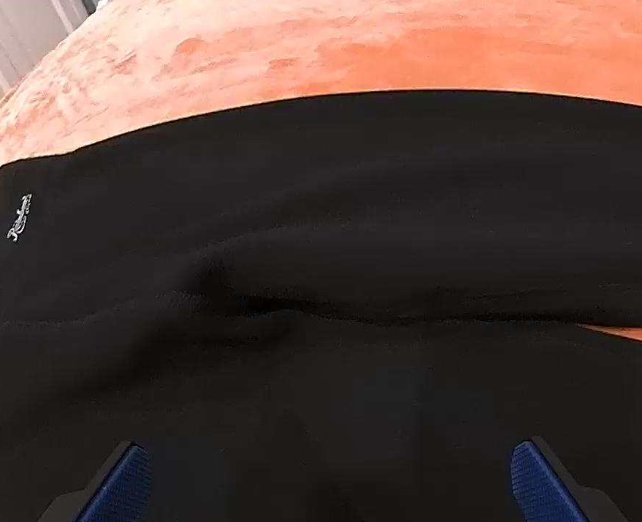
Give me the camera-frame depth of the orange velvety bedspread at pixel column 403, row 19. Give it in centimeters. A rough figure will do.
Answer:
41 cm
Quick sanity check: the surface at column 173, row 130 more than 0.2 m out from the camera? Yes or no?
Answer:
yes
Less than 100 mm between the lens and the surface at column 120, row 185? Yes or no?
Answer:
no
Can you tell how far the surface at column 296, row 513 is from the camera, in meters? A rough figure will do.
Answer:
0.15 m
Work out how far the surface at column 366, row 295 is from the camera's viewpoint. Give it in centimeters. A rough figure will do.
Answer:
20 cm
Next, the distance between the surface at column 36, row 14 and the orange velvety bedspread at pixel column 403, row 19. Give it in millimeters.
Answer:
1477 mm
